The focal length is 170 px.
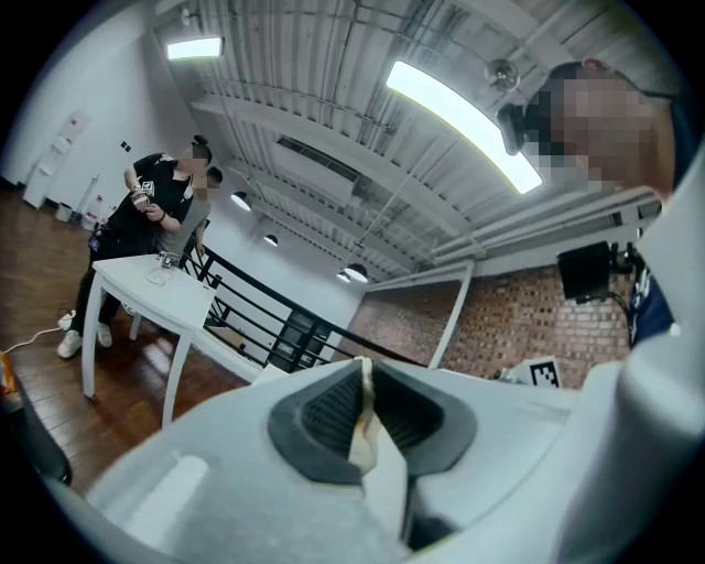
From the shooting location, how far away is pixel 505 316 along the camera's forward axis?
52.21 inches

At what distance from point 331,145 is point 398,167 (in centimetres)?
84.3

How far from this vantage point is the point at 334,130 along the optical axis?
1.634 m

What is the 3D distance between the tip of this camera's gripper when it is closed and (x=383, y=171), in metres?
2.089

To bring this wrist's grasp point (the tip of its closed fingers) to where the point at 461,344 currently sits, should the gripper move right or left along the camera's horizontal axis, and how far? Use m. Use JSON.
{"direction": "right", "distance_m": 1.188}

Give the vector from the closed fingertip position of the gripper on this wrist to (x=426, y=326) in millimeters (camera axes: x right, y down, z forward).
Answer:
(1074, 704, 2371)

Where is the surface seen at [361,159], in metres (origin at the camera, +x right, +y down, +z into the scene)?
(0.032, -1.397, 1.670)

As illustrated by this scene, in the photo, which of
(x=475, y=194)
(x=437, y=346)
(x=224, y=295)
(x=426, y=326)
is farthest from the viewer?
(x=224, y=295)

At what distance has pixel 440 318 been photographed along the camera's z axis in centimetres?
229.4

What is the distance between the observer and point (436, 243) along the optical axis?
98.27 inches

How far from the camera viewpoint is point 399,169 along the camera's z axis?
1.760m

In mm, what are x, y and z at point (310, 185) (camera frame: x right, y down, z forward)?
(-818, -1569, 2485)

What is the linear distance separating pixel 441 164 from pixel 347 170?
1.204 meters

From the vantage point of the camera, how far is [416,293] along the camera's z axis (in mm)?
3234

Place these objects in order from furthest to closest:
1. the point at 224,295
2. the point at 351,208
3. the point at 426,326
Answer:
the point at 224,295 > the point at 351,208 > the point at 426,326

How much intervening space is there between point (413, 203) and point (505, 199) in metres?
1.070

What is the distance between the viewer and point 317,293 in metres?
5.339

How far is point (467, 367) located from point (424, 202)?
192.5 cm

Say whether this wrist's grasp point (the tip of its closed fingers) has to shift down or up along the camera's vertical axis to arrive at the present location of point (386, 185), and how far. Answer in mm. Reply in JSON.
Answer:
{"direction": "up", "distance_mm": 1172}

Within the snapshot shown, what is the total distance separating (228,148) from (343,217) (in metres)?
3.265

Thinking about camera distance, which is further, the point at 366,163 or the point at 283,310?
the point at 283,310

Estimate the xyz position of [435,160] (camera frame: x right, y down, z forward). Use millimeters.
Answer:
(833, -1300, 1476)

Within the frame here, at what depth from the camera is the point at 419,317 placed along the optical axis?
2782 millimetres

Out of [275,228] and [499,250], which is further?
[275,228]

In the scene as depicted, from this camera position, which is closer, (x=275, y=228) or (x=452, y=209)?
(x=452, y=209)

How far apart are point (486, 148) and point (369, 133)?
4.544 ft

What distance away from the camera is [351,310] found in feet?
18.043
